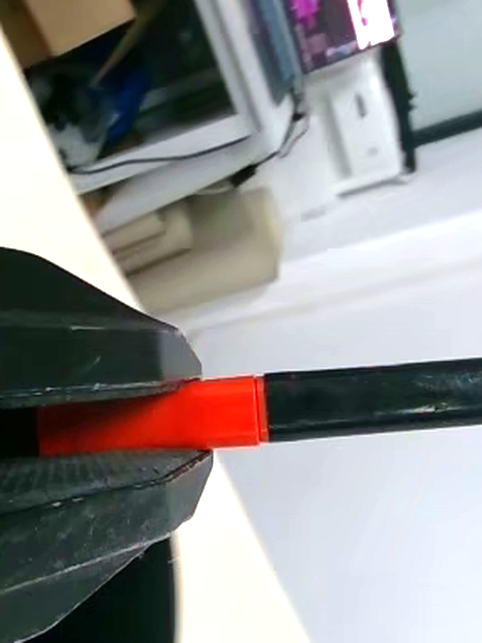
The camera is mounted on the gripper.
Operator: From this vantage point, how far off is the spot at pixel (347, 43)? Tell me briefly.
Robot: 119.7 cm from the camera.
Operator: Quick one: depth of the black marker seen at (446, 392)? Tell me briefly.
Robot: Roughly 9.0 cm from the viewpoint.
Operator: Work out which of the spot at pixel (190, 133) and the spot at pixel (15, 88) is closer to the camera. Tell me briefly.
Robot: The spot at pixel (15, 88) sits closer.
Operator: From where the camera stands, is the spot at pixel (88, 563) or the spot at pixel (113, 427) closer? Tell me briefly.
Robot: I'd say the spot at pixel (88, 563).
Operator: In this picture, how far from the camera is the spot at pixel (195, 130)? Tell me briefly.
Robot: It's 105.9 cm away.
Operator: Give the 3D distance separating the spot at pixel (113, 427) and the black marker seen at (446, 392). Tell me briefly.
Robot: roughly 4.5 cm
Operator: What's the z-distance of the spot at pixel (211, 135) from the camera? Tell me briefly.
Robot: I'd say 106.2 cm.
